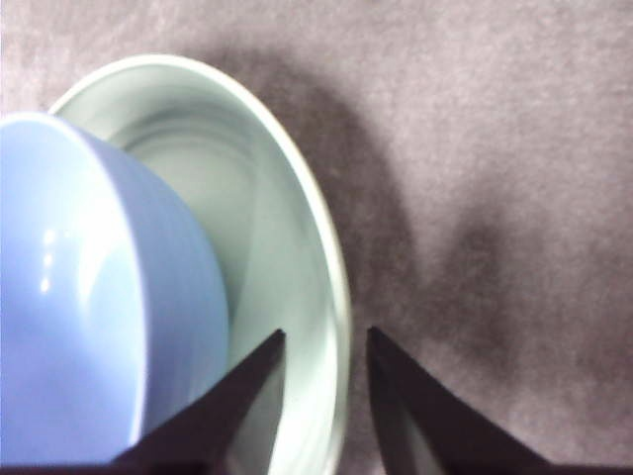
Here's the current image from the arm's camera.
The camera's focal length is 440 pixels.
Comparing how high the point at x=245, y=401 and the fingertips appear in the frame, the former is lower.
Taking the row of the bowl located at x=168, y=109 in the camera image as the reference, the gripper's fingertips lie below it.
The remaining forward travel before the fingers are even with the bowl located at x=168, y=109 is 7 centimetres.
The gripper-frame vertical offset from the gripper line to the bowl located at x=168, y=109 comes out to 6 centimetres up.
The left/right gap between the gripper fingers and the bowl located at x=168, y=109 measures 6 centimetres to the left.
